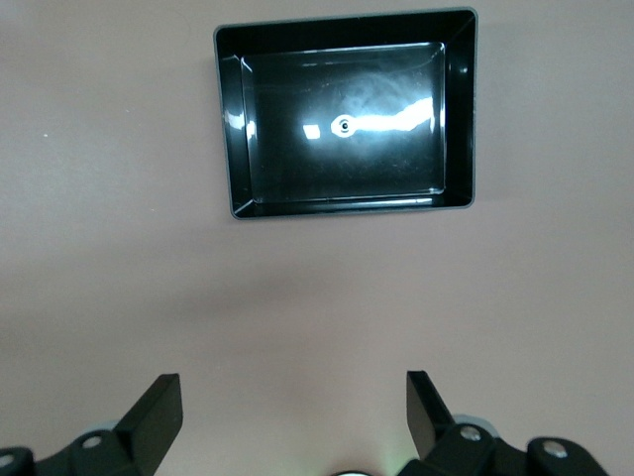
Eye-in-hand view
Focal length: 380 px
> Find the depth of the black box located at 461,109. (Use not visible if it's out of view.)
Its depth is about 0.529 metres.
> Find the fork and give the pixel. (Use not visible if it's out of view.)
not visible
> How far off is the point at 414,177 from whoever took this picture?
Its depth is about 0.592 metres.
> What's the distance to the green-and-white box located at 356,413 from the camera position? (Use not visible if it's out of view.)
not visible
